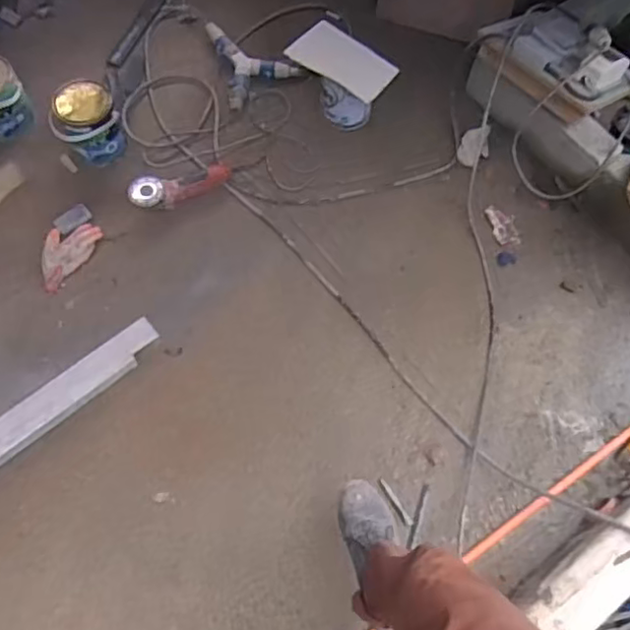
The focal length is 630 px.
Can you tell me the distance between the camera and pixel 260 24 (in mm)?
2238

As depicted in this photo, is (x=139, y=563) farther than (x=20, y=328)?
No

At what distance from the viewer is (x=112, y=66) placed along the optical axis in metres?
2.037

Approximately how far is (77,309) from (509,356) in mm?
1171

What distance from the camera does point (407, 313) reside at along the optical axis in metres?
1.718

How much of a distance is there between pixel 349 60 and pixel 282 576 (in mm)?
1374

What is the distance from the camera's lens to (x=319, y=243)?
1782 mm

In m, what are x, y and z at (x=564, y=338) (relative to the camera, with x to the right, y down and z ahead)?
(0.666, 0.062, 1.669)

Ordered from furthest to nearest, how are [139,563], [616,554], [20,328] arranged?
[20,328], [139,563], [616,554]

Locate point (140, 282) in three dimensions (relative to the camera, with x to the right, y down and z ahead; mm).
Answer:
(-484, -91, 1732)

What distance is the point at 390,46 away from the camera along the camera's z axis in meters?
2.065

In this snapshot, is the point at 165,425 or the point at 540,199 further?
the point at 540,199

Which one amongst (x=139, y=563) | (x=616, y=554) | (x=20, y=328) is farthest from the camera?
(x=20, y=328)

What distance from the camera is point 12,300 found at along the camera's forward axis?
1705 mm

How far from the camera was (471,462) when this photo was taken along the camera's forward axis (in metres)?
1.542

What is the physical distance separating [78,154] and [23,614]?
122.9cm

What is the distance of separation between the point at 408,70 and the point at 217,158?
0.664m

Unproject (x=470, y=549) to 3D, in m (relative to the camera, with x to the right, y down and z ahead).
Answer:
(0.357, 0.541, 1.440)

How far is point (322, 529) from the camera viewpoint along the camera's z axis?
4.837 ft

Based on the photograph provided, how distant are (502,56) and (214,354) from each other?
44.69 inches

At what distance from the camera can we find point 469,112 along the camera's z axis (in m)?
1.920

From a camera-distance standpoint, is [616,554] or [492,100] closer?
[616,554]

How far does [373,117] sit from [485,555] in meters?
1.272
